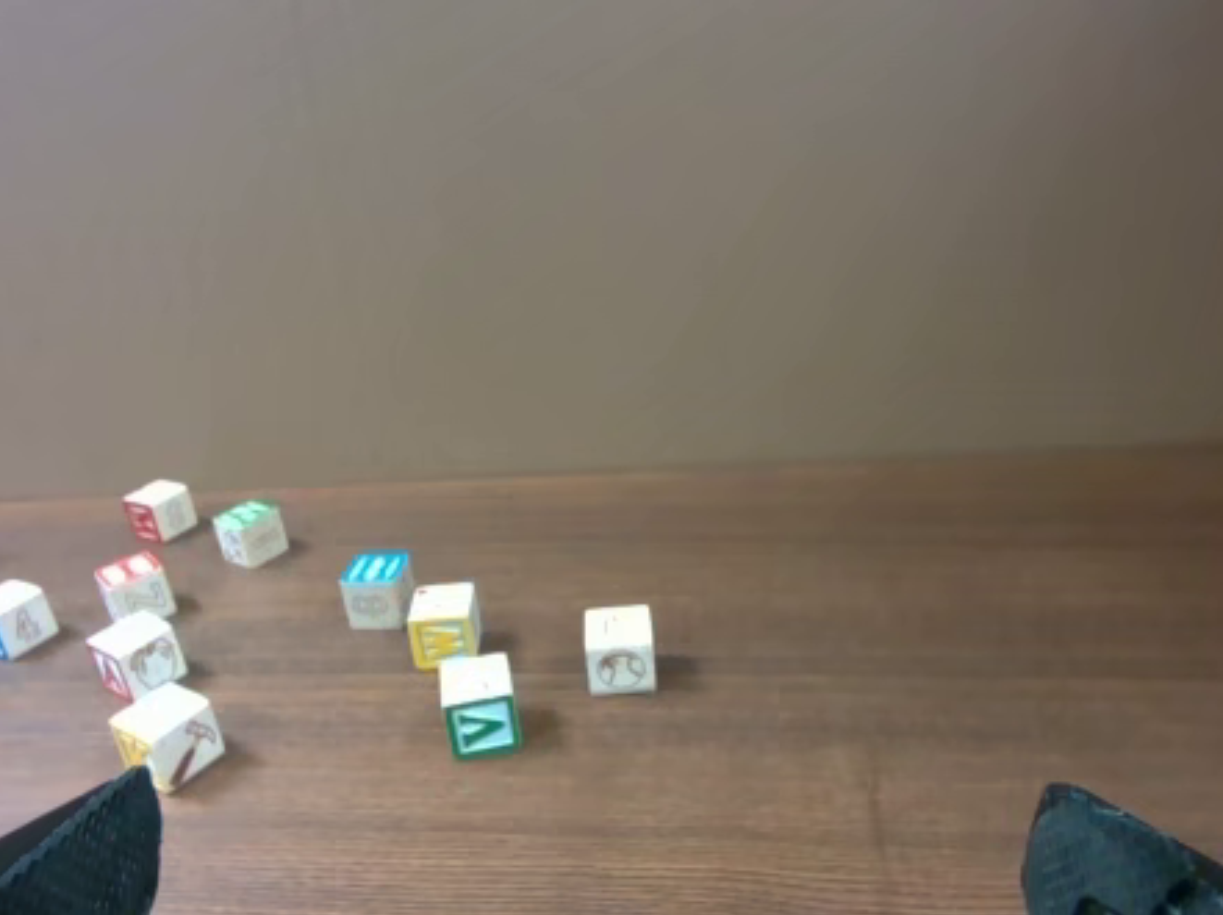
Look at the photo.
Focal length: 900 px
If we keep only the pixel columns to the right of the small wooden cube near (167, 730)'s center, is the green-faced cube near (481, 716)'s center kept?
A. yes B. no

A

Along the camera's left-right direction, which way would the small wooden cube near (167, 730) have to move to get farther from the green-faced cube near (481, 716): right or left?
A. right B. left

B

